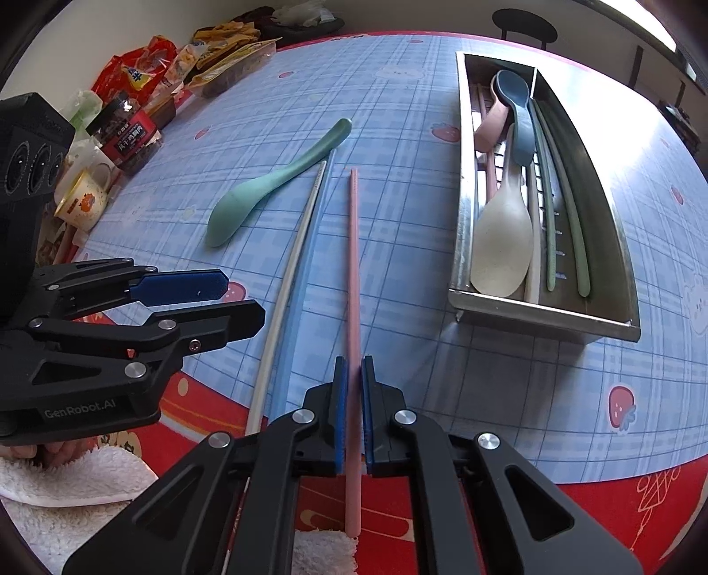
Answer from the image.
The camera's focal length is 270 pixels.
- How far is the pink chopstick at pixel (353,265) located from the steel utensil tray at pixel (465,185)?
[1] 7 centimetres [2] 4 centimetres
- 1
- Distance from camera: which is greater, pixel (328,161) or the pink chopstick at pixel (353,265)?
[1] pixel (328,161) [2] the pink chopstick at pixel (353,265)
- 1
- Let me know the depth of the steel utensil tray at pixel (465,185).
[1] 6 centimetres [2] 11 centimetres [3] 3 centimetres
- 2
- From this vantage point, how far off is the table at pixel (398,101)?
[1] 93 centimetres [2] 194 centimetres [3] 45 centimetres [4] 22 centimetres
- 4
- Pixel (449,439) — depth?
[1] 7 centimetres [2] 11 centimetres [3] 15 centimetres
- 1
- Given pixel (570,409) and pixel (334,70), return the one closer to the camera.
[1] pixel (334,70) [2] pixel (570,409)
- 2
